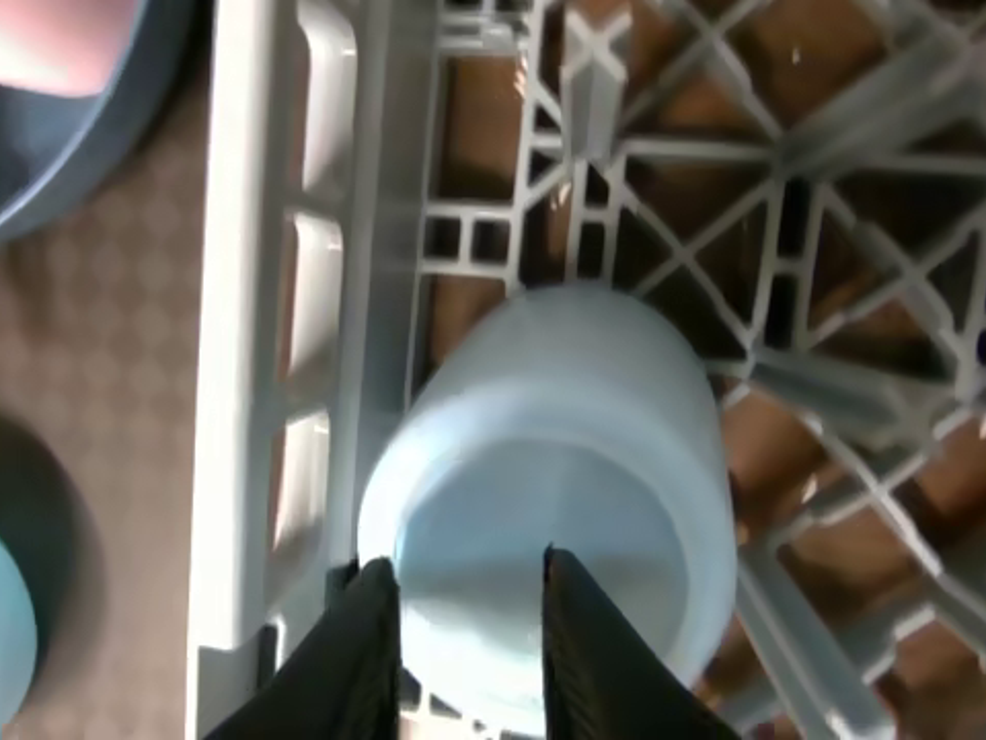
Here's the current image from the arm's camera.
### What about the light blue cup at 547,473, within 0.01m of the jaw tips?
nope

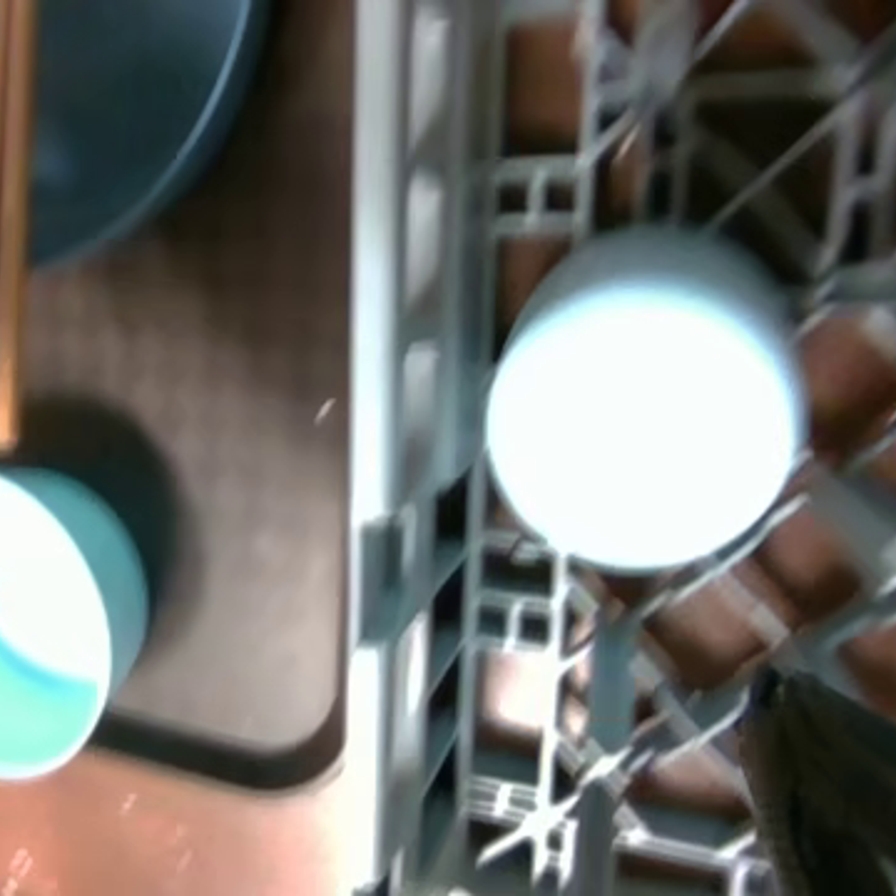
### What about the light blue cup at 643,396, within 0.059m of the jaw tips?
nope

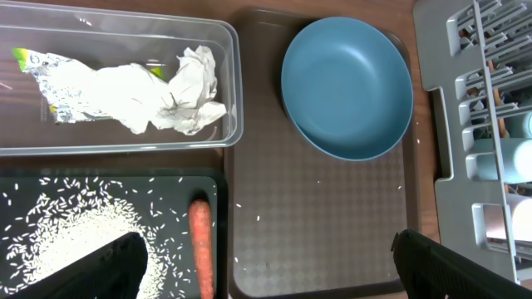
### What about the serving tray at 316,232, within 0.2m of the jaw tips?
nope

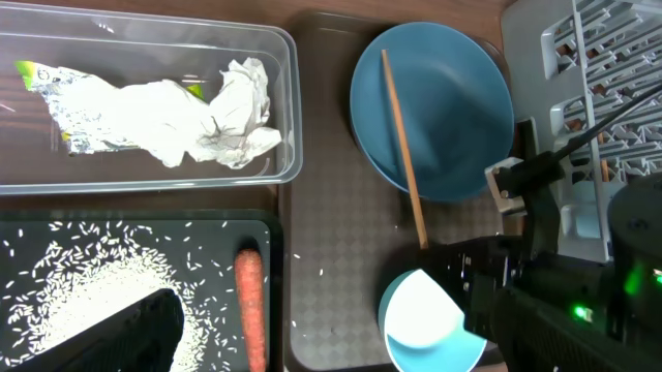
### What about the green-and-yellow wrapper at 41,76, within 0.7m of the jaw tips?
yep

